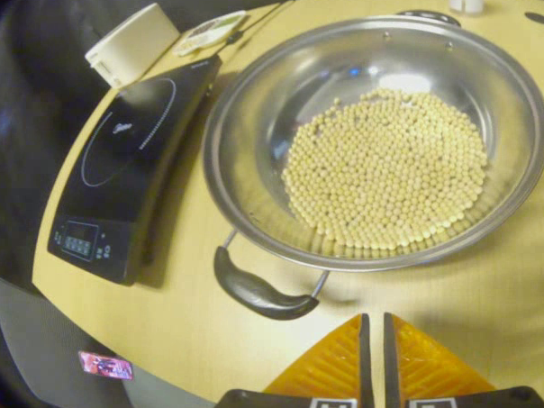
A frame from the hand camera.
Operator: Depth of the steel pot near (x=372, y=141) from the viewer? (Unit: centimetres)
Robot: 24.5 centimetres
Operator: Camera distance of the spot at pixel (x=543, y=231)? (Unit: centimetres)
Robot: 14.9 centimetres
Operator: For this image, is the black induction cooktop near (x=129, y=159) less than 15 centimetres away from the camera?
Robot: No
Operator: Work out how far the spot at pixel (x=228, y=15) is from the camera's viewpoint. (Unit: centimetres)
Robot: 58.0 centimetres
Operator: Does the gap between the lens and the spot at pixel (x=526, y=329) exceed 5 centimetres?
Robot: Yes
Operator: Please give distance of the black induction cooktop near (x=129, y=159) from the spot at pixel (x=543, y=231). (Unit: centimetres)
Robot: 45.4 centimetres
